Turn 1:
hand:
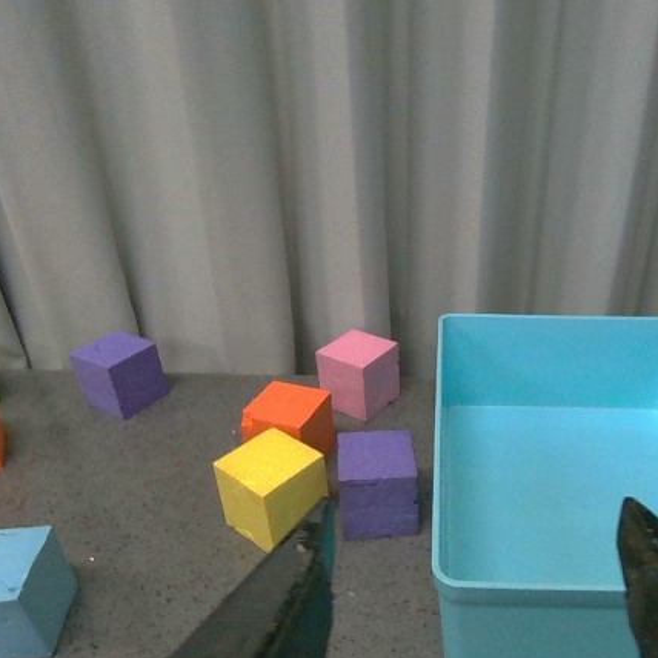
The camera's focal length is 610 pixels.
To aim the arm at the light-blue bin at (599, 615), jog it 87 millimetres right and 197 millimetres down.
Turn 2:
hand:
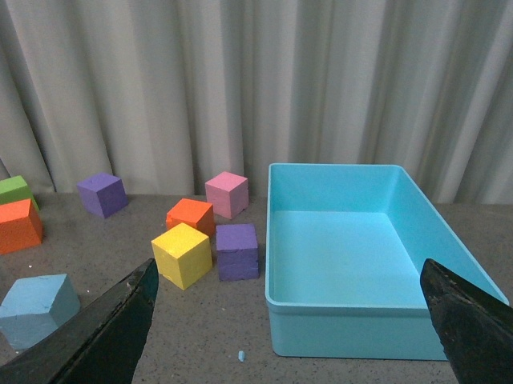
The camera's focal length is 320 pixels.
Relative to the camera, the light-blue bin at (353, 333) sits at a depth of 330 millimetres.
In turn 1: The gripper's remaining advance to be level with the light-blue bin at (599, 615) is 137 millimetres.
